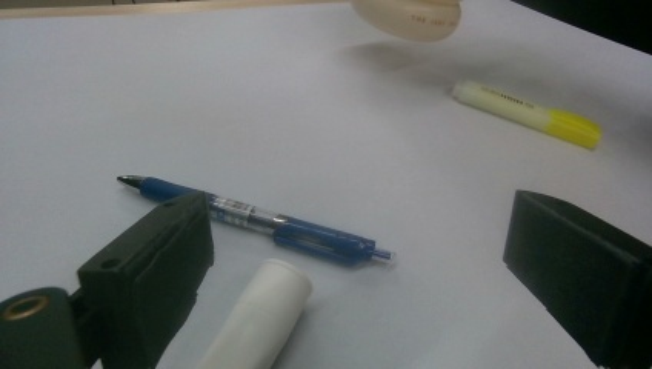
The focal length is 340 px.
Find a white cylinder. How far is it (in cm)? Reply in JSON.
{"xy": [248, 345], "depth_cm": 11.5}
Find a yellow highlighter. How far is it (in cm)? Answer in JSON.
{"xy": [560, 123], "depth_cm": 27.3}
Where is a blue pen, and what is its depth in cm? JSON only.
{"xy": [340, 246], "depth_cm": 16.3}
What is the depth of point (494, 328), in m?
0.152
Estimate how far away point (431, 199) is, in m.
0.207
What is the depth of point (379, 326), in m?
0.146
